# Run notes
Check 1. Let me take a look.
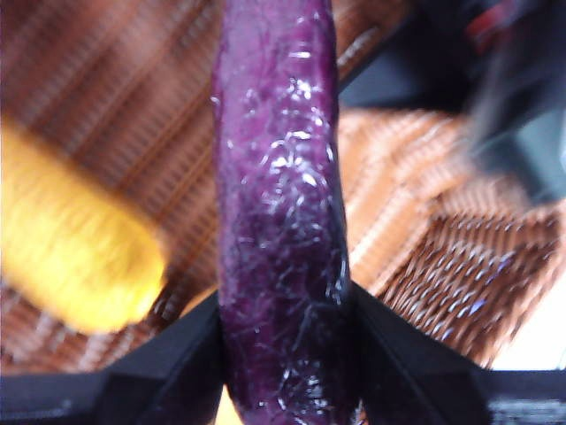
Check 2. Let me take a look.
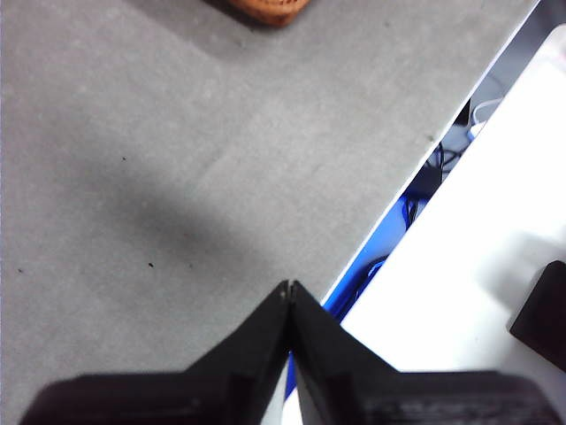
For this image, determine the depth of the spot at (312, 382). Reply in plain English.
That's 8.7 cm.
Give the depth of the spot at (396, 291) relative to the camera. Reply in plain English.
Approximately 37.4 cm.
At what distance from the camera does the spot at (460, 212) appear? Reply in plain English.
Estimated at 39.8 cm.
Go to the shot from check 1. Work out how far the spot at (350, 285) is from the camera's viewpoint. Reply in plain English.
10.0 cm from the camera.
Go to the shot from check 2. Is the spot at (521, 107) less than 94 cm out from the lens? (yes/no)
Yes.
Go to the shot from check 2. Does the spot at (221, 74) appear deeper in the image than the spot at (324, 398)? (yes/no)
Yes.
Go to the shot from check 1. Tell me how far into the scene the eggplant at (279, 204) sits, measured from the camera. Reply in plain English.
About 9.0 cm from the camera.
